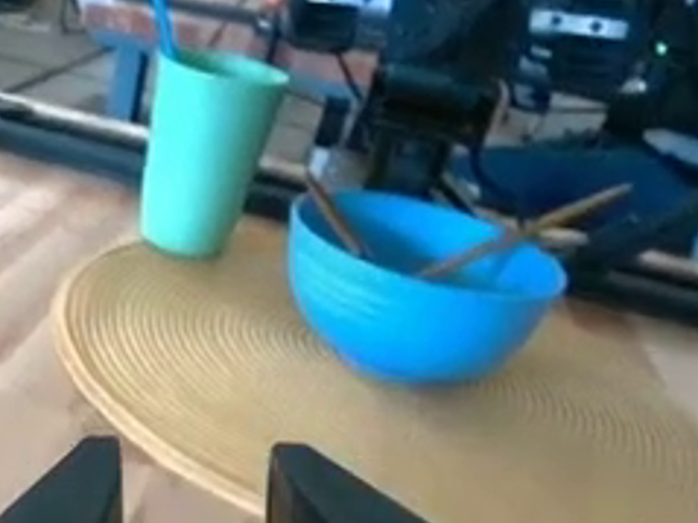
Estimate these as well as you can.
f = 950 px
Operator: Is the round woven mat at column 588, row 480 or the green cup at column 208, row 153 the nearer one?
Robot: round woven mat
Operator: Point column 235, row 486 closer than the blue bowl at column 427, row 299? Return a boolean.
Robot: True
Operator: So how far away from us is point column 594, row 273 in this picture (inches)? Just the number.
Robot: 31.0
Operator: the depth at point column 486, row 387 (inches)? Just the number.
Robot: 22.6
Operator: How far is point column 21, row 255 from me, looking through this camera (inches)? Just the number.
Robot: 22.8
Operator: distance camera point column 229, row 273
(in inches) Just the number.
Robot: 24.9
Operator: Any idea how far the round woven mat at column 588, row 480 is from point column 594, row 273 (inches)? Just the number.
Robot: 12.3
